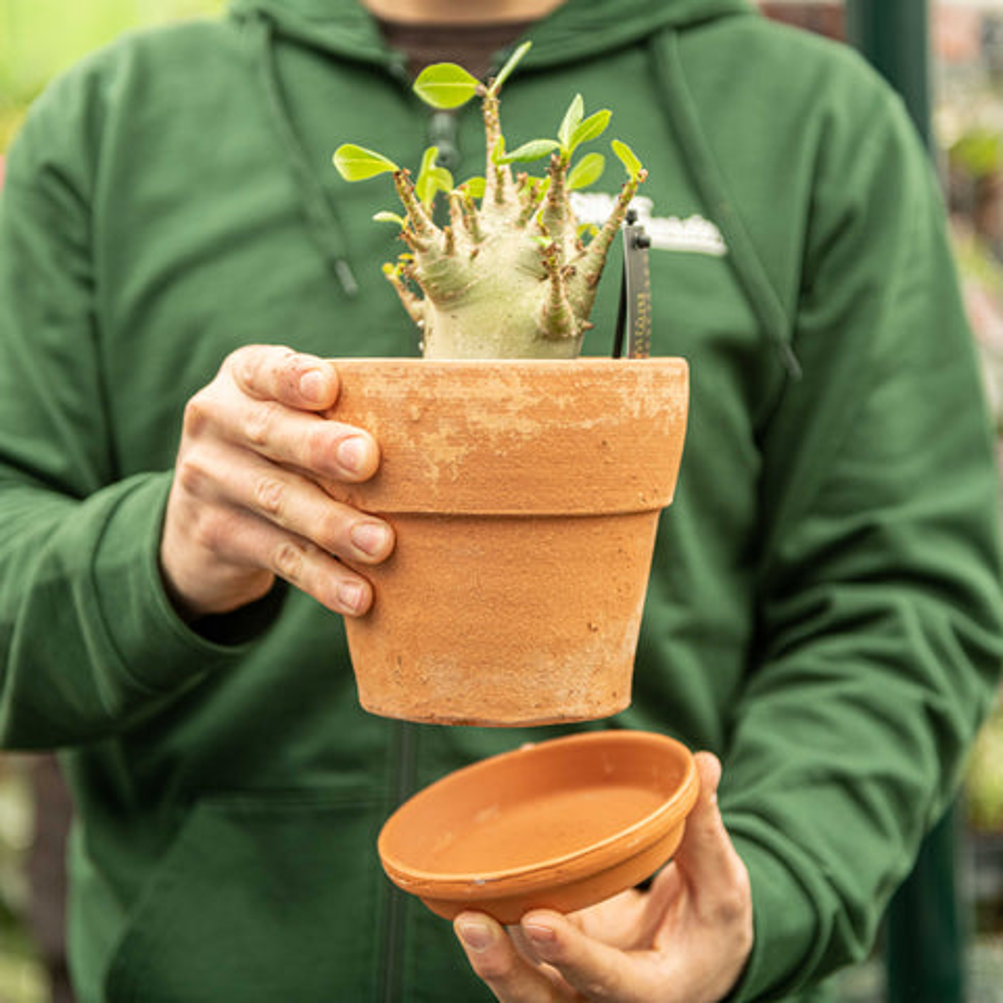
Could a parallel gripper set to 20 cm close around the plant caudex at (498, 230)?
(1) No
(2) Yes
Answer: (2) Yes
Could a parallel gripper set to 7 cm close around the terracotta pot at (508, 531)?
(1) No
(2) Yes
Answer: (1) No
What's the depth of the terracotta saucer at (542, 824) in this frame?
(1) 141.5 cm
(2) 66.5 cm
(3) 97.0 cm
(4) 206.5 cm
Answer: (2) 66.5 cm
Work out how far the terracotta saucer at (542, 824) is from the terracotta pot at (508, 531).
(1) 13.3 cm
(2) 23.6 cm
(3) 42.0 cm
(4) 74.6 cm
Answer: (1) 13.3 cm
